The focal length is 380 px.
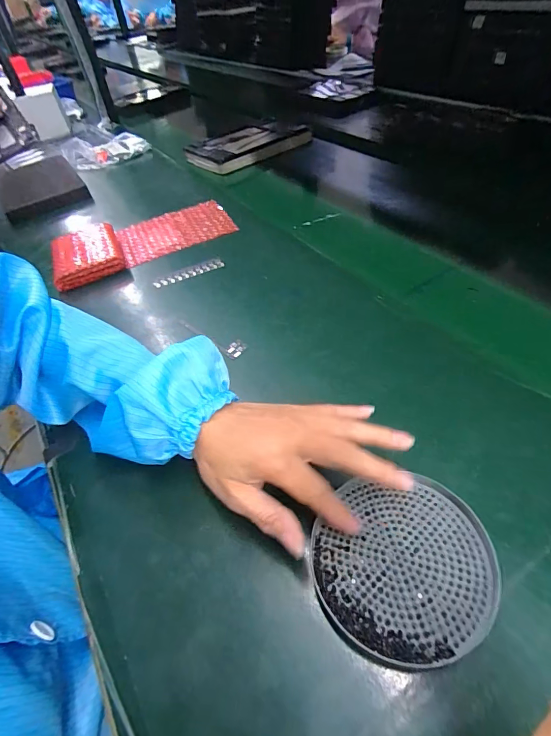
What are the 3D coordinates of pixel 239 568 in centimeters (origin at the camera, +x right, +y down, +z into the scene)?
(-2.6, 14.5, 27.3)

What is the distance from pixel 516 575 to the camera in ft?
0.787

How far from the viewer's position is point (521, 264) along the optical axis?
68.3cm

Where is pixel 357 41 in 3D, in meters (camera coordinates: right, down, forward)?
(0.322, -1.287, 1.486)

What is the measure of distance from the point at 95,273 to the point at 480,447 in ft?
1.651

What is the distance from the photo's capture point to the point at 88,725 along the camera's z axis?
0.293 m

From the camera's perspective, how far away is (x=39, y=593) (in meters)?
0.305

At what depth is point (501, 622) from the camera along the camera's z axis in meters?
0.228

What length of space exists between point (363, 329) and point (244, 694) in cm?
31.6

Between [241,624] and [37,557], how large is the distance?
17.2 centimetres

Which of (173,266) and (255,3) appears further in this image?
(255,3)

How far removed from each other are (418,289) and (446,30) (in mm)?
788

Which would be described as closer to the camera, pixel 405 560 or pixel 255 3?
pixel 405 560

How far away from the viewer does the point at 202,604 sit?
0.259 metres

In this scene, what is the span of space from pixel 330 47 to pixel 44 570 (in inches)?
67.70

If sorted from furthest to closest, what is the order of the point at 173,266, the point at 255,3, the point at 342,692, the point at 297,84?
the point at 255,3, the point at 297,84, the point at 173,266, the point at 342,692

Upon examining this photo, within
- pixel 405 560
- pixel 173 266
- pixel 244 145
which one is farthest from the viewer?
pixel 244 145

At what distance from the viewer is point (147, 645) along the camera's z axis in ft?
0.802

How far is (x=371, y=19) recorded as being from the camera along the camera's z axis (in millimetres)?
1389

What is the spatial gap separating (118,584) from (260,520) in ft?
0.392

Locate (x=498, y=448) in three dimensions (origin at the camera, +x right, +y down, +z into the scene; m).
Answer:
(0.176, 0.063, 0.296)

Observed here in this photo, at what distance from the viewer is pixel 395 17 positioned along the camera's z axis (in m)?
0.890

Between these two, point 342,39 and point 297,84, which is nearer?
point 297,84
